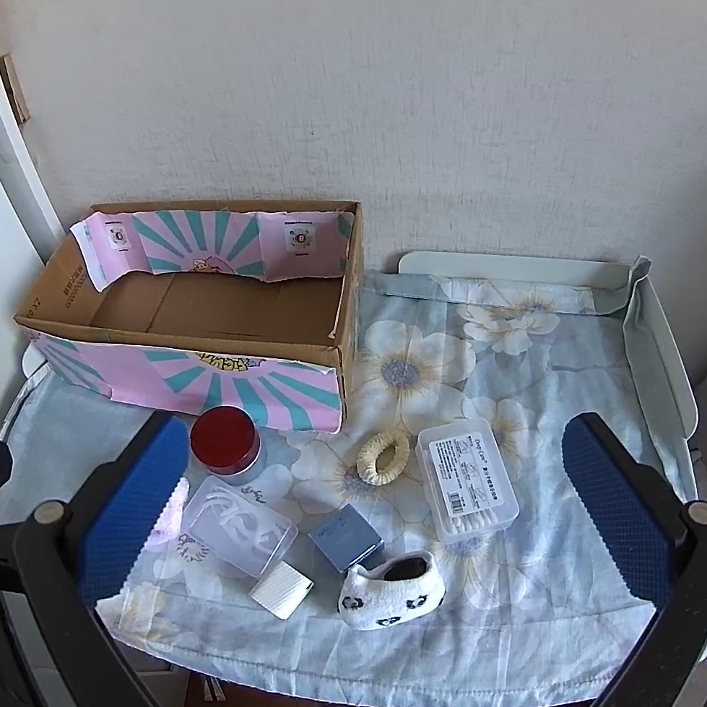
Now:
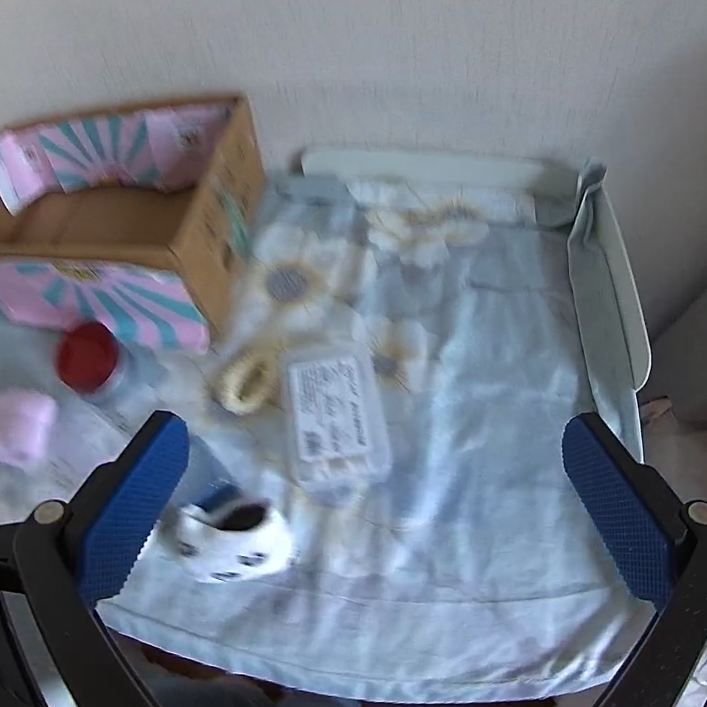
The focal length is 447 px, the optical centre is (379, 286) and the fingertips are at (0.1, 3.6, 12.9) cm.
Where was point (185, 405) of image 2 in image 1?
[319, 481]
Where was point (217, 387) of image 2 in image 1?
[357, 464]
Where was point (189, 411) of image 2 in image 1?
[325, 485]
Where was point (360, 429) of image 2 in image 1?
[493, 488]
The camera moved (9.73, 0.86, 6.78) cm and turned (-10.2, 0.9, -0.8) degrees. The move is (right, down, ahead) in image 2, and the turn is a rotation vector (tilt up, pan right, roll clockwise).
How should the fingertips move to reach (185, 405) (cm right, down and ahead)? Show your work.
In image 1: (319, 481)
Lens distortion: too large to triangulate
Estimated depth ~ 32.0 cm
Right of the camera ~ -15.4 cm
Down from the camera ~ 9.4 cm
Offset = (right, down, depth) - fingertips = (-15.4, 9.4, 32.0) - (0.1, 3.6, 12.9) = (-15.5, 5.8, 19.1) cm
Would the fingertips close on that exact spot? no
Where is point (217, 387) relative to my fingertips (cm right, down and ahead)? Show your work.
In image 1: (357, 464)
Lens distortion: small
Corrected for the turn = (357, 464) rotated by (10.2, -0.9, 0.8) degrees = (349, 377)
Parallax in x = 349 - 217 = 132 px
Pixels from centre = 349 - 379 = -30 px
Depth = (focal length * move right - pixels from centre * move ahead) / parallax = (447 * 9.73 - (-30) * 6.78) / 132 = (4349.31 - (-203.4)) / 132 = 4552.71 / 132 = 34.5 cm
Right of the camera ~ -13.4 cm
Down from the camera ~ 8.4 cm
Offset = (right, down, depth) - fingertips = (-13.4, 8.4, 34.5) - (0.1, 3.6, 12.9) = (-13.5, 4.8, 21.6) cm
Would the fingertips close on that exact spot? no
